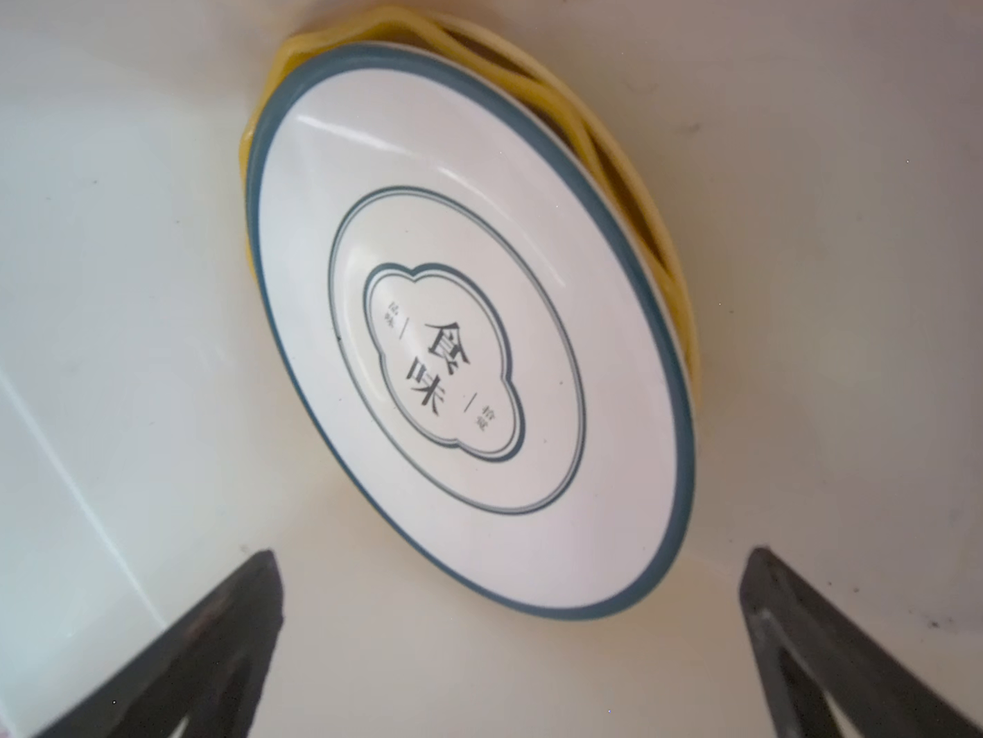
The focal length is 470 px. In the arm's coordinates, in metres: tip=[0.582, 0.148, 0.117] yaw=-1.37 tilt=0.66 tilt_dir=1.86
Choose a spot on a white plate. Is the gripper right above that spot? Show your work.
White plate: pixel (473, 331)
Going straight down, the gripper lands at: (609, 437)
Offset right in the picture ≈ -0.049 m
Offset up in the picture ≈ 0.011 m
Picture right, in the arm's axes = (cos(yaw), sin(yaw)) = (cos(-1.37), sin(-1.37)) = (0.199, -0.980)
Picture up, in the arm's axes = (-sin(yaw), cos(yaw)) = (0.980, 0.199)
Move = offset right × picture right + offset up × picture up = -0.049 × (0.199, -0.980) + 0.011 × (0.980, 0.199) = (0.001, 0.050) m
Goal = tip + move = (0.582, 0.148) + (0.001, 0.050) = (0.583, 0.198) m
Length of the move = √(0.001² + 0.050²) = 0.050 m
Lined up (within 0.02 m)? 0.050 ≥ 0.02, so no
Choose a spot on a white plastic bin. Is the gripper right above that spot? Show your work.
White plastic bin: pixel (880, 89)
Going straight down, the gripper lands at: (609, 437)
Offset right in the picture ≈ 0.032 m
Offset up in the picture ≈ 0.079 m
Picture right, in the arm's axes = (cos(yaw), sin(yaw)) = (cos(-1.37), sin(-1.37)) = (0.199, -0.980)
Picture up, in the arm's axes = (-sin(yaw), cos(yaw)) = (0.980, 0.199)
Move = offset right × picture right + offset up × picture up = 0.032 × (0.199, -0.980) + 0.079 × (0.980, 0.199) = (0.084, -0.016) m
Goal = tip + move = (0.582, 0.148) + (0.084, -0.016) = (0.666, 0.132) m
Length of the move = √(0.084² + (-0.016)²) = 0.086 m
Lined up (within 0.02 m)? 0.086 ≥ 0.02, so no
